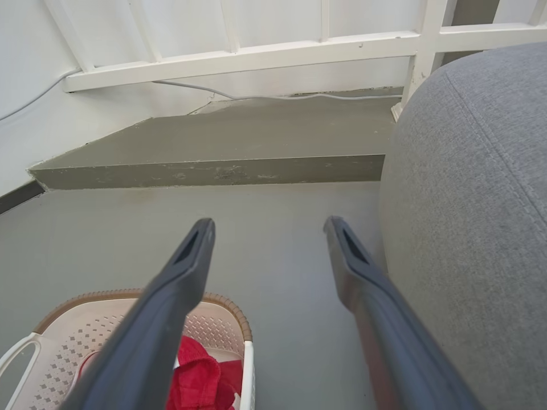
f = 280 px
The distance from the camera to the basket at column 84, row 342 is 14.7 inches.
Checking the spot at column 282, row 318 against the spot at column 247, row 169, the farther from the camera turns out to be the spot at column 247, row 169.
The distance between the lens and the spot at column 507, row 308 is 5.8 inches.
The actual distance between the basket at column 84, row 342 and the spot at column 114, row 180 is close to 18.0 inches.
